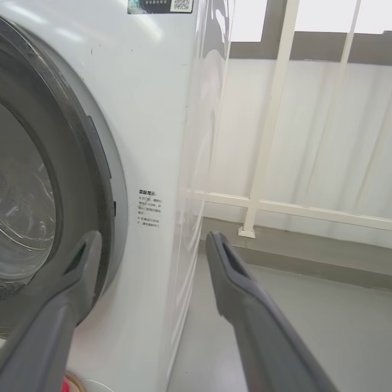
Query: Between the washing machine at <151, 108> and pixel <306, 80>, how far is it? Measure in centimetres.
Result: They're about 96.0 cm apart.
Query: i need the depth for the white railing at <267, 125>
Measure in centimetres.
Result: The white railing at <267, 125> sits about 104.5 cm away.
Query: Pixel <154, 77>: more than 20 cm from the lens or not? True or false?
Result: True
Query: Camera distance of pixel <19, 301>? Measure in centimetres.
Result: Its depth is about 35.5 cm.
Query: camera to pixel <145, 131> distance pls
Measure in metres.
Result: Around 0.289 m.
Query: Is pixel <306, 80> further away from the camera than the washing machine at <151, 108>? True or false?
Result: True
